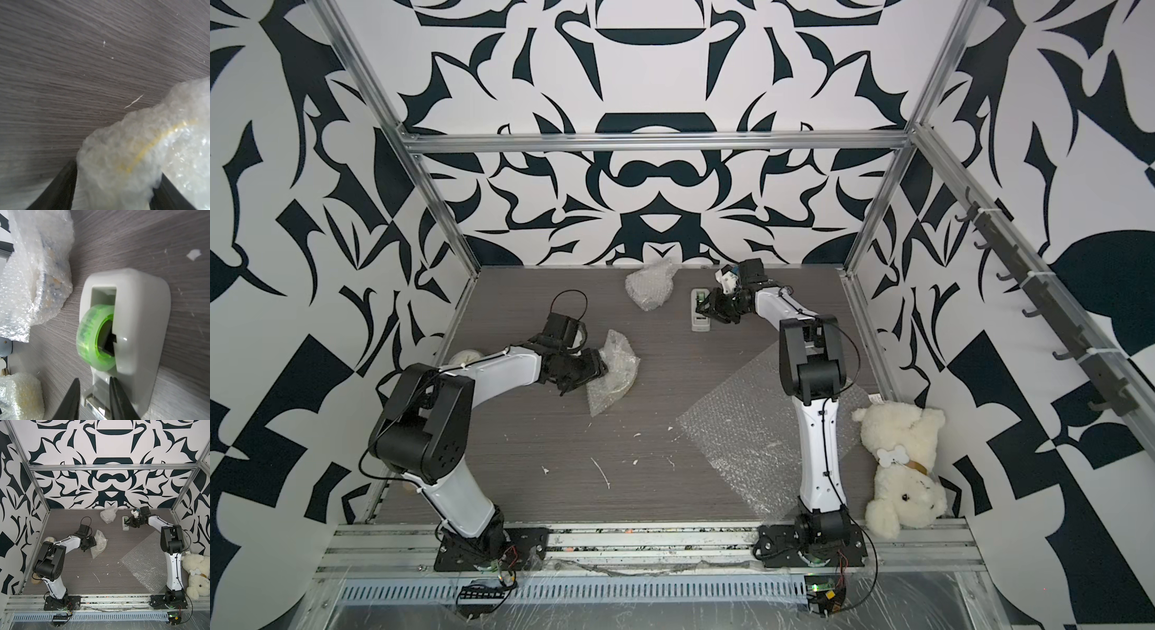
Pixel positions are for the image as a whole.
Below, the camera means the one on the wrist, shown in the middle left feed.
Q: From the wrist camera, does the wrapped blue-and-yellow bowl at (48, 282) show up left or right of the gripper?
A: left
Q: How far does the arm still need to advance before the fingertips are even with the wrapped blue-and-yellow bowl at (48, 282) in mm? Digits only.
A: 77
